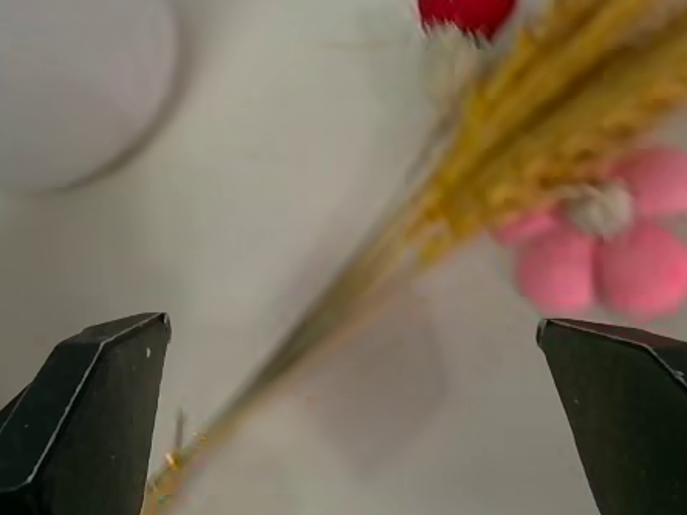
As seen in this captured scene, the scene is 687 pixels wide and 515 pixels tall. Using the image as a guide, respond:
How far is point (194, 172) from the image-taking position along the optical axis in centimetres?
19.2

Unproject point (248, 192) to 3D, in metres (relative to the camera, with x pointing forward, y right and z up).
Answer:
(0.185, -0.029, 0.020)

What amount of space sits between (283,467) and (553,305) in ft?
0.26

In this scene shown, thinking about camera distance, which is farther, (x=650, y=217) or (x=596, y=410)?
(x=650, y=217)

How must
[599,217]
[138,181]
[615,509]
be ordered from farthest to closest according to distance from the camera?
[138,181], [599,217], [615,509]

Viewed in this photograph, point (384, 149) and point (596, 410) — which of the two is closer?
point (596, 410)

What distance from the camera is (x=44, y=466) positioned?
56mm

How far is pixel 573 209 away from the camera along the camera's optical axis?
155 mm

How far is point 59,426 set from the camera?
0.06 m

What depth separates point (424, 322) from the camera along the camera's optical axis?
160 mm

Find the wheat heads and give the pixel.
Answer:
(553, 101)

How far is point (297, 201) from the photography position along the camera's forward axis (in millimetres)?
179

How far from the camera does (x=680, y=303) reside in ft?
0.48

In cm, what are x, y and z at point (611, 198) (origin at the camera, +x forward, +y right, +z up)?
(15.0, 6.3, 1.4)

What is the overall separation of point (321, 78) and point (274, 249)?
0.06m

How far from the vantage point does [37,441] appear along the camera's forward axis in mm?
58

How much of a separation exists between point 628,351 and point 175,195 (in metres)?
0.15
